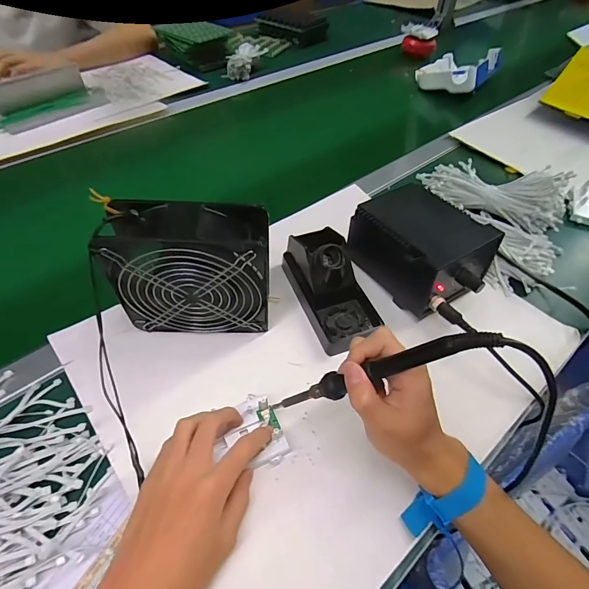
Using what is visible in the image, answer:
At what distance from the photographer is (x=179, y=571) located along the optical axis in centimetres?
23.9

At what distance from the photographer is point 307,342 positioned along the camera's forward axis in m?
0.420

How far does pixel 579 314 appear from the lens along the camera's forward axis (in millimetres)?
446

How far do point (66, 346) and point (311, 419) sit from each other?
0.276m

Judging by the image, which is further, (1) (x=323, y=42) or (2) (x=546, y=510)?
(1) (x=323, y=42)

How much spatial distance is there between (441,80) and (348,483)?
0.831 meters

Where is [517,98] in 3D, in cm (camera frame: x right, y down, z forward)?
(48.4, -42.4, 79.2)

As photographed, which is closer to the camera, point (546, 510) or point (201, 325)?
point (201, 325)

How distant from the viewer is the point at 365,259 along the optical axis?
47.0 cm

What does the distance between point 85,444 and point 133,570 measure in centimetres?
13.9

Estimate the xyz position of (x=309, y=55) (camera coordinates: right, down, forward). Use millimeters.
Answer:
(38, -613, 935)

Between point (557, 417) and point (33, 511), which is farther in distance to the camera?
point (557, 417)

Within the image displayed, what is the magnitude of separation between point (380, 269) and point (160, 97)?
0.620m

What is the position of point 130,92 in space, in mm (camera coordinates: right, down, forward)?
(-342, -421, 760)

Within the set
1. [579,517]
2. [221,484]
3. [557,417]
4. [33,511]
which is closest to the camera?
[221,484]

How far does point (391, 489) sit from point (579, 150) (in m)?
0.706

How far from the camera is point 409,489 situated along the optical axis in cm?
32.1

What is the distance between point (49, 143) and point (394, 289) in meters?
0.649

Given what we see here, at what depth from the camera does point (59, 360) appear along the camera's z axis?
390mm

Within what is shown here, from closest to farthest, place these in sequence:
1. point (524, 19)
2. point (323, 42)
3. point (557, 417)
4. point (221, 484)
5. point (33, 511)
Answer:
point (221, 484), point (33, 511), point (557, 417), point (323, 42), point (524, 19)

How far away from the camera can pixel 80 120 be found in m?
0.702

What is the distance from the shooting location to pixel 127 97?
2.459 ft

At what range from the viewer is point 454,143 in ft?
2.261
